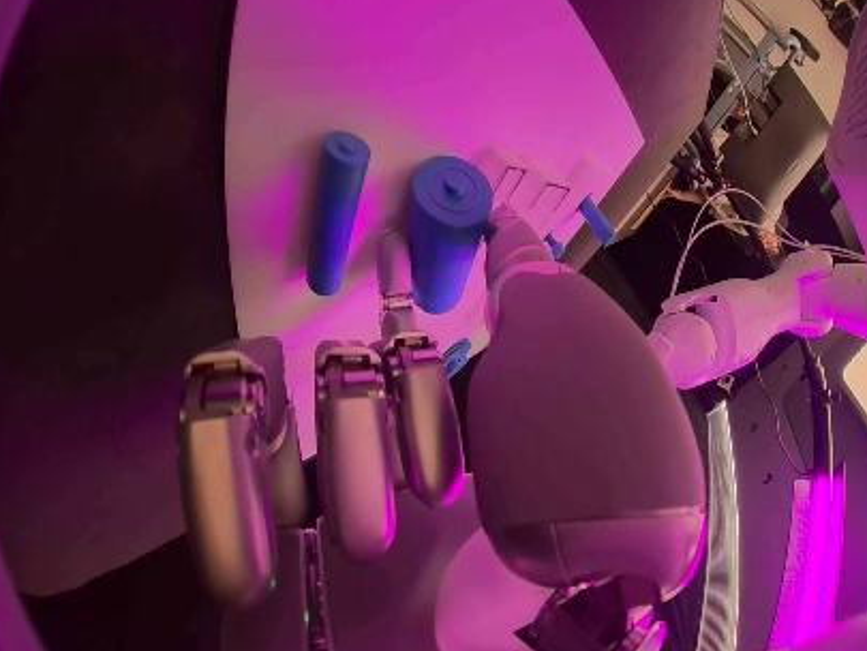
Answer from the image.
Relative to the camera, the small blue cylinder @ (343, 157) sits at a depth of 7 centimeters.
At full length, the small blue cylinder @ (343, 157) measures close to 5 centimeters.
